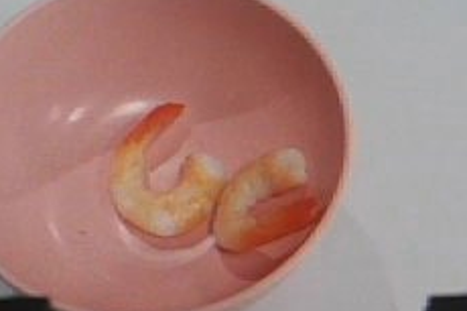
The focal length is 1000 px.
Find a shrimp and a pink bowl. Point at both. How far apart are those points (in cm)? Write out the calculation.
Shrimp: pixel (244, 226), depth: about 35.7 cm
Pink bowl: pixel (53, 92), depth: about 37.1 cm
Offset in the image plane: about 8.5 cm
Depth offset = 37.1 - 35.7 = 1.4 cm
Distance = sqrt(offset in the image plane^2 + depth offset^2) = sqrt(8.5^2 + 1.4^2) = 8.6 cm
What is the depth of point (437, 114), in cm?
40.5
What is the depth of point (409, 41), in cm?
42.5
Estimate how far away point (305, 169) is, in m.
0.354
